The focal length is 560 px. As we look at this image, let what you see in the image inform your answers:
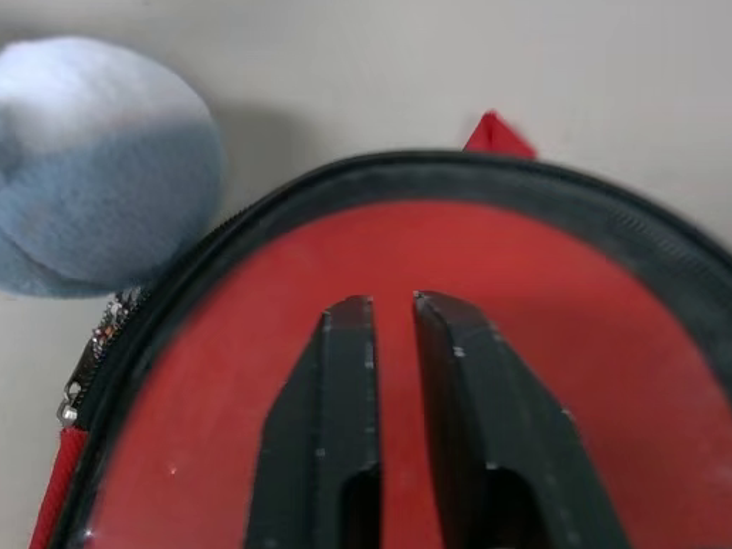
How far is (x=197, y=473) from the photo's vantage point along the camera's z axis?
5.03 inches

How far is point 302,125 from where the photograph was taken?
19.2cm

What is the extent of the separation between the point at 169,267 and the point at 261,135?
0.223 ft

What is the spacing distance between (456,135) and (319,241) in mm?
64

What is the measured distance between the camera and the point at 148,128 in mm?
131

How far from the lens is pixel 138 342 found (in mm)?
138

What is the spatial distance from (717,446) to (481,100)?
0.389 ft

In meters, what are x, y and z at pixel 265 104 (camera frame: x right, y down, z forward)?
(-0.036, -0.061, 0.197)

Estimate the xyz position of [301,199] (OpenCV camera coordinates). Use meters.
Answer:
(-0.018, -0.021, 0.156)

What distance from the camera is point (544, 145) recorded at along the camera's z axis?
17.8cm

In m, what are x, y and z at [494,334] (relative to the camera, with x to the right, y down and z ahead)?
(0.018, 0.008, 0.080)

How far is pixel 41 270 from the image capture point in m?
0.126

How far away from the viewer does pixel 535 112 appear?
182mm

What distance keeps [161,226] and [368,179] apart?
0.191 feet

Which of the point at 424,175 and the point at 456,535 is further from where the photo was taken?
the point at 424,175

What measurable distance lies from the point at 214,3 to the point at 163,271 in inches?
5.41

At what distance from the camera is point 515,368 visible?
74 mm

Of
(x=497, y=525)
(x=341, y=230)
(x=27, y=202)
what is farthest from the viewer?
(x=341, y=230)

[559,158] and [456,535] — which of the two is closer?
[456,535]

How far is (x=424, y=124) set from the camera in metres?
0.186

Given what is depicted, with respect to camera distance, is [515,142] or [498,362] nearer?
[498,362]

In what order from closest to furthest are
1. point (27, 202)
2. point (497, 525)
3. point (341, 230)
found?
1. point (497, 525)
2. point (27, 202)
3. point (341, 230)

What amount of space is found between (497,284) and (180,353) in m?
0.083
